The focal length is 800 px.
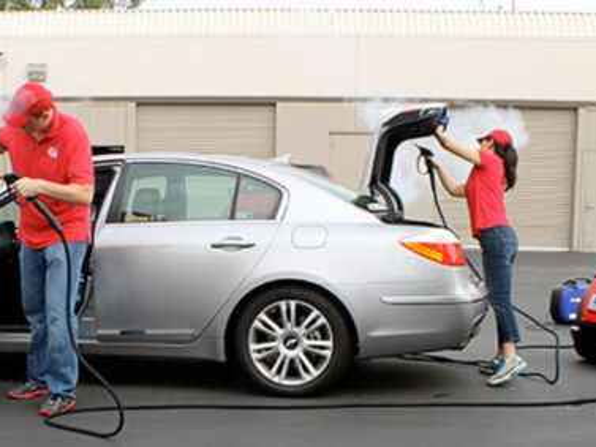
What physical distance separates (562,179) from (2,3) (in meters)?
28.0

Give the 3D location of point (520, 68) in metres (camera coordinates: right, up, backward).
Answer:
(4.66, 3.25, -17.07)

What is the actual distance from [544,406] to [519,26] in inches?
617

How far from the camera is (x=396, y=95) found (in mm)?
16868

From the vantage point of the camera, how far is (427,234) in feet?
15.8

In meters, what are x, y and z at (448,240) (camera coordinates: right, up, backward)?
(0.90, -0.10, -4.85)

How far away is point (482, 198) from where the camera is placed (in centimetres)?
526

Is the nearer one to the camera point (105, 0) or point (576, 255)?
point (576, 255)

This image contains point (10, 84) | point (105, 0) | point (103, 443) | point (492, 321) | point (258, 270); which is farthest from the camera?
point (105, 0)

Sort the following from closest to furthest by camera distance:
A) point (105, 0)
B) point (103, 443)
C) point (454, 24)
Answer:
point (103, 443), point (454, 24), point (105, 0)

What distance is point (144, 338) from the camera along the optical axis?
15.7 ft

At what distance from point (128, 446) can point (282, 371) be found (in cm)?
115

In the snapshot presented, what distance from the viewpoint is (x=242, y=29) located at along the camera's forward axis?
18692 millimetres

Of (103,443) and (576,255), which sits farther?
(576,255)

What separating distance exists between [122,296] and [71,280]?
1.54ft

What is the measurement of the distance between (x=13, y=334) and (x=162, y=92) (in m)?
13.0

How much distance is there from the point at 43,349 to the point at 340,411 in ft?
5.79

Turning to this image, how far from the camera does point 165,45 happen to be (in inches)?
682

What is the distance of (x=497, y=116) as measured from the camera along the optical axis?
321 inches

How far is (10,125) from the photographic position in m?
4.17

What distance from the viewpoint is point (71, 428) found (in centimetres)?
410

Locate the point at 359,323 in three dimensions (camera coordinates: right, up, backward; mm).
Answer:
(355, -576, -4655)

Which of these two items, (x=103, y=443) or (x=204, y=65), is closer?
(x=103, y=443)
